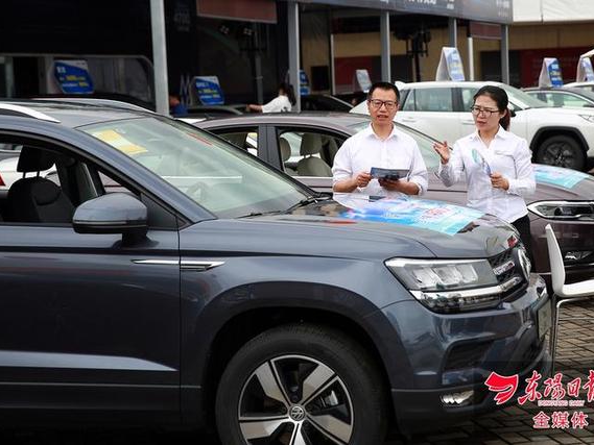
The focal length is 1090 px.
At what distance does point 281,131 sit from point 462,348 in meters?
4.14

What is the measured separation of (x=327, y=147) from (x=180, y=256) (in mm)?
4098

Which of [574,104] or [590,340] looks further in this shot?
[574,104]

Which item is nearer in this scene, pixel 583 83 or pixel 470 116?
pixel 470 116

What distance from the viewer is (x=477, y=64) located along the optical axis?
5047 centimetres

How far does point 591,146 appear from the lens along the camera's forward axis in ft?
57.0

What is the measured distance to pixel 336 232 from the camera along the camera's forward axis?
4391 millimetres

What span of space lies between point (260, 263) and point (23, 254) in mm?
1002

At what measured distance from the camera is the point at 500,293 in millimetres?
4379

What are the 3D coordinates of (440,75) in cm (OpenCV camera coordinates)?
(308, -317, 2339)

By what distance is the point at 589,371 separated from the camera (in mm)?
6095

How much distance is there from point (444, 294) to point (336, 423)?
2.18 ft

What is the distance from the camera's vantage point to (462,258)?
4.33 metres

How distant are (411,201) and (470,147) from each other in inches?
49.6

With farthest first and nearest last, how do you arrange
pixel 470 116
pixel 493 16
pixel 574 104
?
pixel 493 16
pixel 574 104
pixel 470 116

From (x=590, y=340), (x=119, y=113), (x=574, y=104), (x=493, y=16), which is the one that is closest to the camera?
(x=119, y=113)

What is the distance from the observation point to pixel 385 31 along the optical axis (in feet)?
78.3

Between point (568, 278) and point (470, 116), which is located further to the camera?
point (470, 116)

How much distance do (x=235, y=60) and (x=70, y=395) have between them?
24.9m

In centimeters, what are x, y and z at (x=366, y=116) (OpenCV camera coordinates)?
(56, -85, 864)

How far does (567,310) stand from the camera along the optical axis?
7989 millimetres

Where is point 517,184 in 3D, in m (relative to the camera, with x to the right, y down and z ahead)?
(1.27, -0.22, 6.27)

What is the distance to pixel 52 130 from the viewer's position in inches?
183
